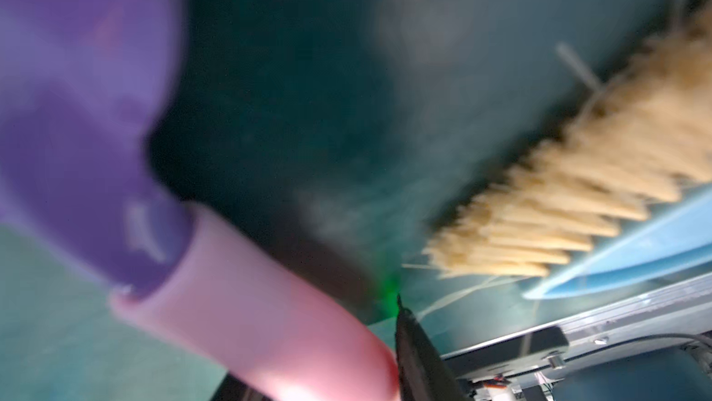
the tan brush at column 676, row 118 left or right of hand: Right.
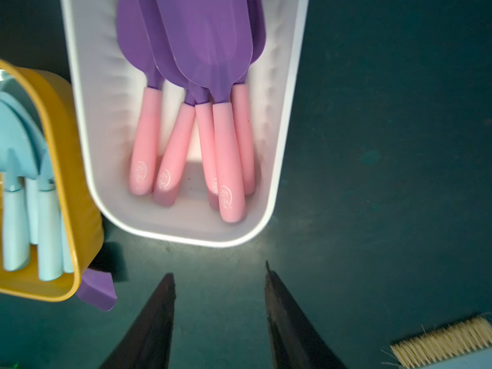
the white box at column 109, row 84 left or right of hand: Left.
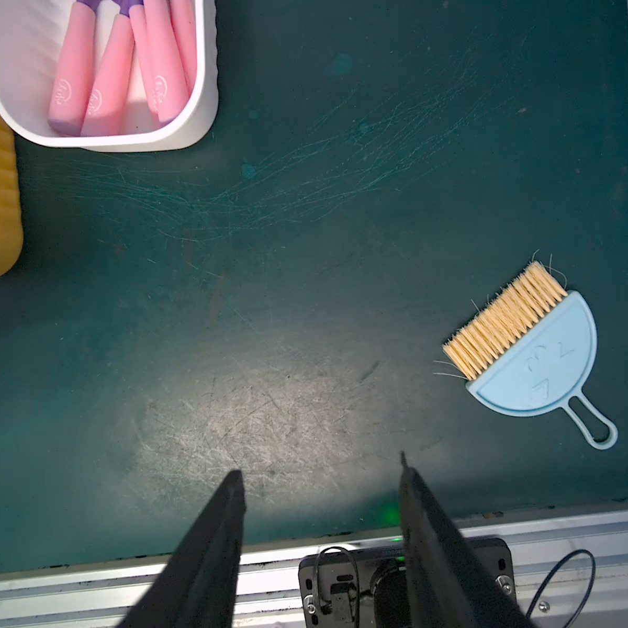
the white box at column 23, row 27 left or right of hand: Left.
